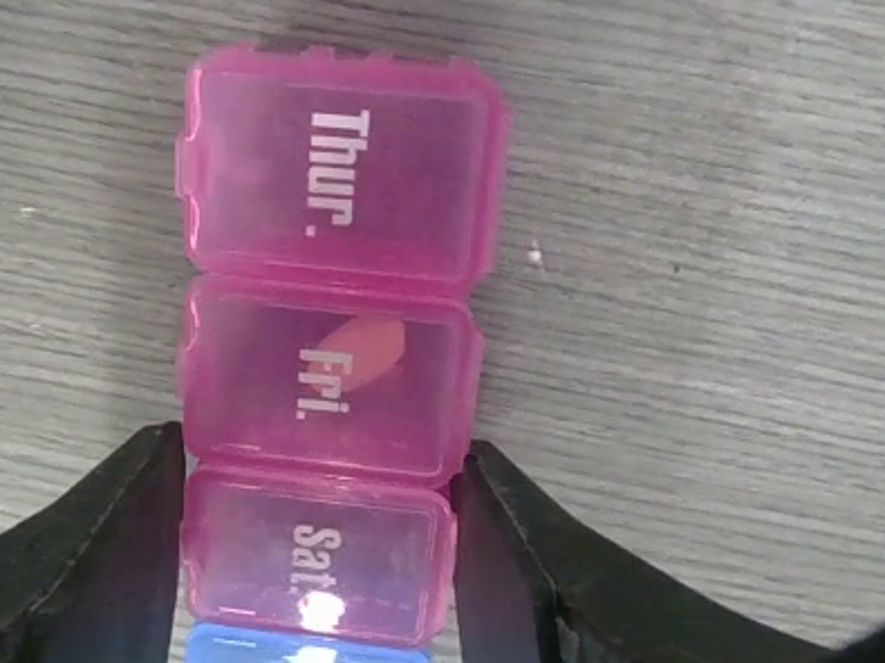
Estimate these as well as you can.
the pill box at [343, 144] length estimate ... 1.6 inches.
breadth of the pill box at [343, 144] ... 1.1 inches.
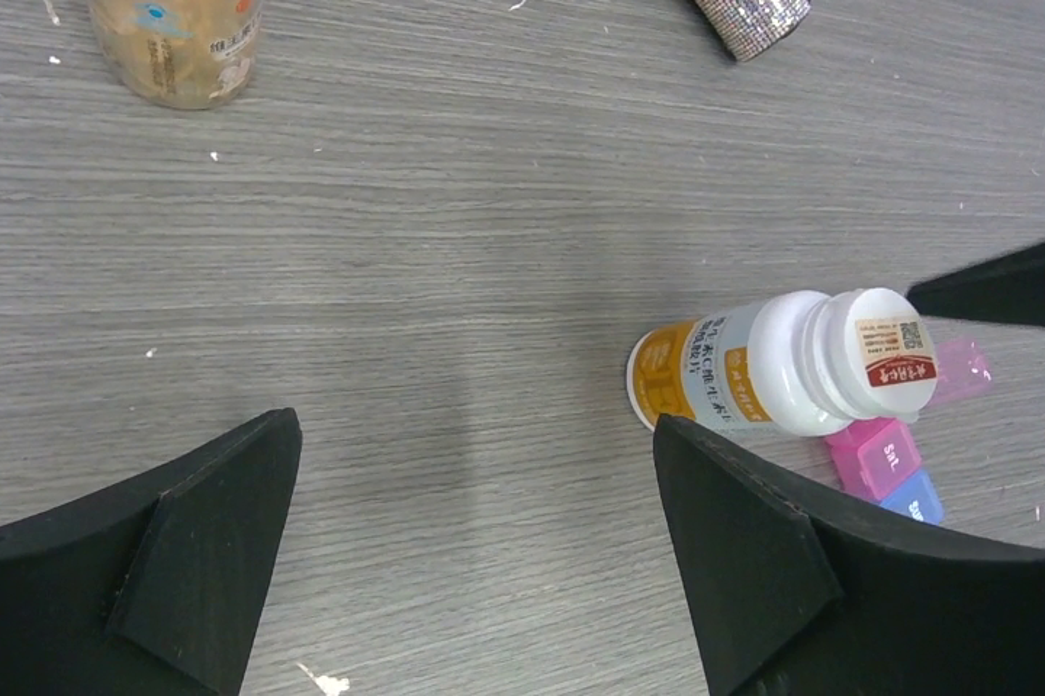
the white pill bottle at [800, 363] length estimate ... 4.3 inches.
breadth of the white pill bottle at [800, 363] ... 1.7 inches.
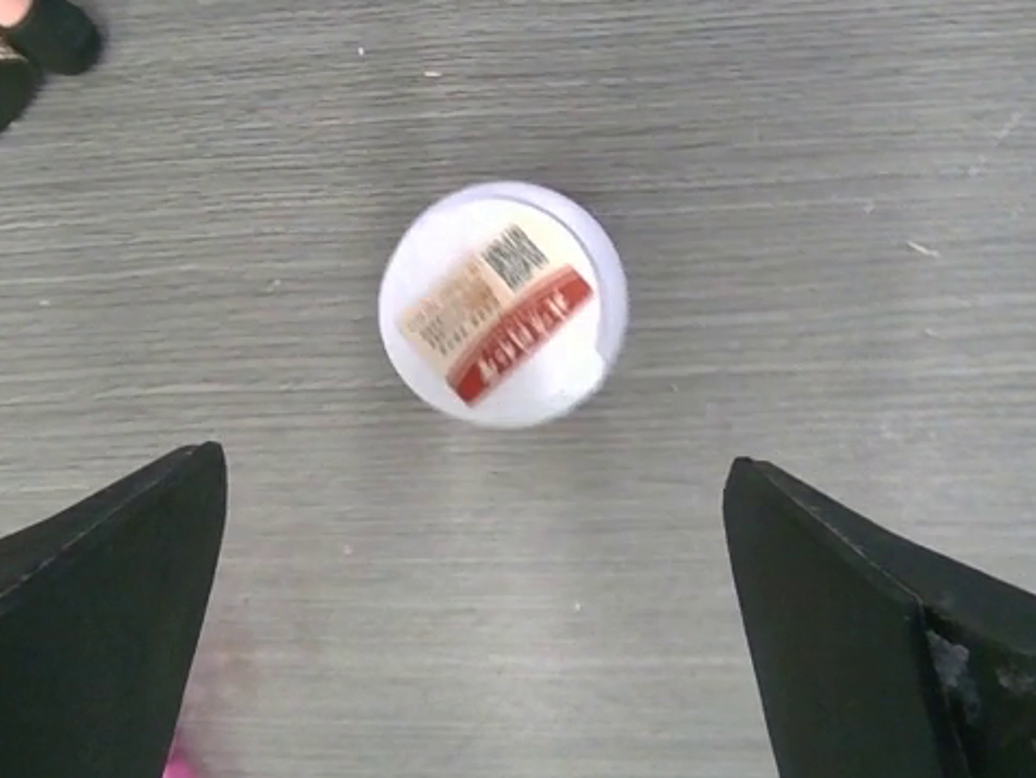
breadth of the white round bottle ... 1.7 inches.
